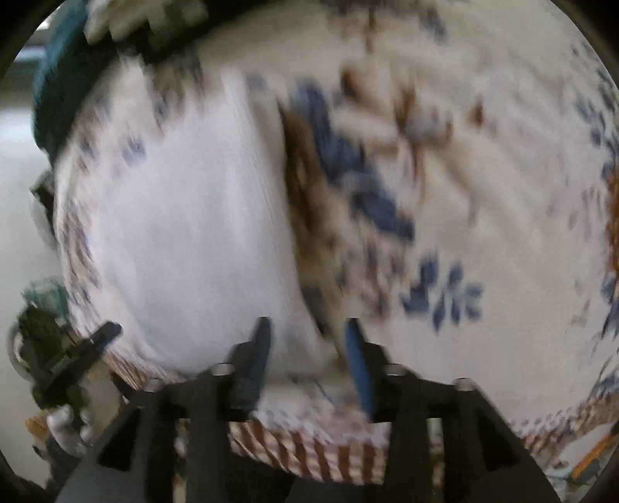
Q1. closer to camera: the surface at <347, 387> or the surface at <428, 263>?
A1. the surface at <428, 263>

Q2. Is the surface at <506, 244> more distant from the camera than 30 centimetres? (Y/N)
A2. N

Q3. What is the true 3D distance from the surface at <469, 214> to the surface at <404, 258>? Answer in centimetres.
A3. ~6.1 centimetres

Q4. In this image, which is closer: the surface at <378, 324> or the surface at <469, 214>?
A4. the surface at <469, 214>

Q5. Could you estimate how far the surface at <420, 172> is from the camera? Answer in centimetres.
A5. ~14.6 centimetres

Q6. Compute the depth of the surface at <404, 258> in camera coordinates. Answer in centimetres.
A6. ~16.3 centimetres

